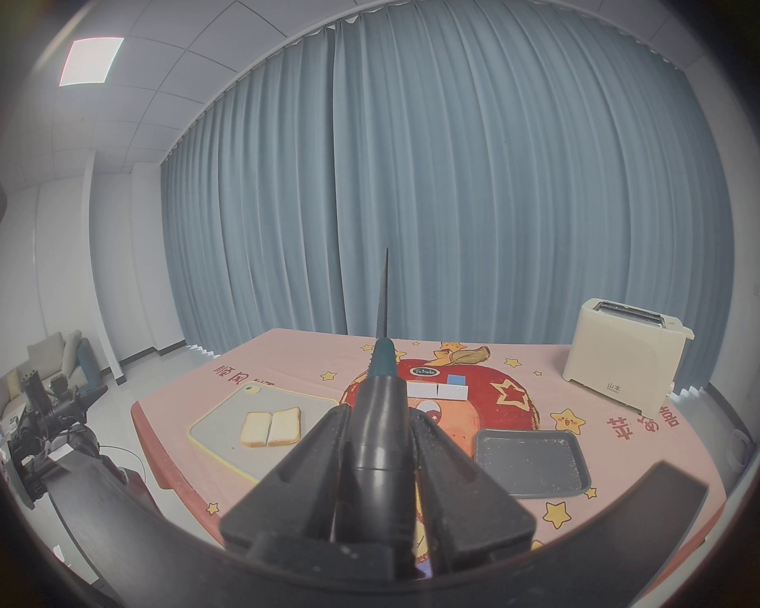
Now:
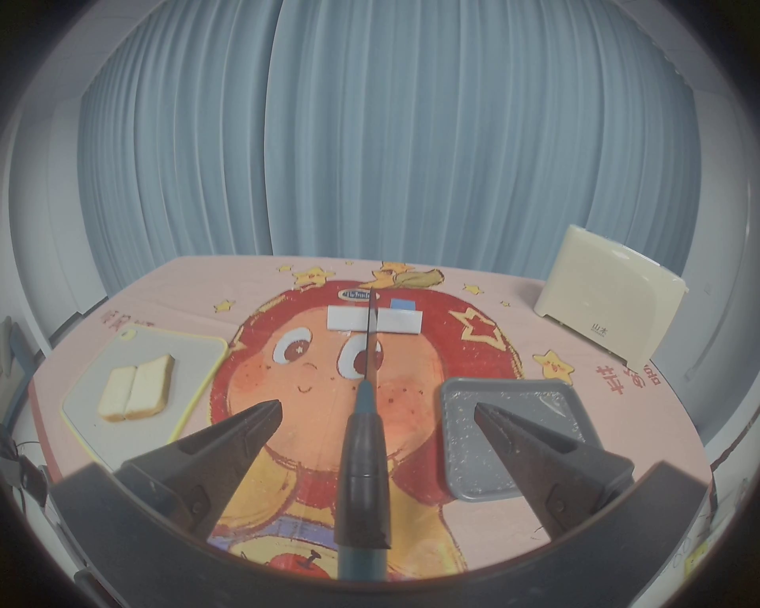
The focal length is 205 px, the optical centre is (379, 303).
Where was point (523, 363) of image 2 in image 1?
[540, 420]
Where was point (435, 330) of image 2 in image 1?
[478, 397]
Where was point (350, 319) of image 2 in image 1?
[419, 390]
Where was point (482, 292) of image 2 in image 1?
[520, 364]
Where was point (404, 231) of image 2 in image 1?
[459, 305]
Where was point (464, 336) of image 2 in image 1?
[499, 401]
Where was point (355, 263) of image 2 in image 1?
[420, 343]
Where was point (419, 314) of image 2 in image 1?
[466, 387]
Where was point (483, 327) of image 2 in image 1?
[515, 393]
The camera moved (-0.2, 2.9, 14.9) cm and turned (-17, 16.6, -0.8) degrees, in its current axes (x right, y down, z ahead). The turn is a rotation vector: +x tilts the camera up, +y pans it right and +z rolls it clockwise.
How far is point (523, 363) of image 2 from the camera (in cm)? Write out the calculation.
In image 1: (540, 420)
Lens distortion: too large to triangulate
Estimated depth ≈ 21.4 cm
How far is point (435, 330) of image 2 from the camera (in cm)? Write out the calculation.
In image 1: (478, 397)
Lens distortion: too large to triangulate
Estimated depth ≈ 26.4 cm
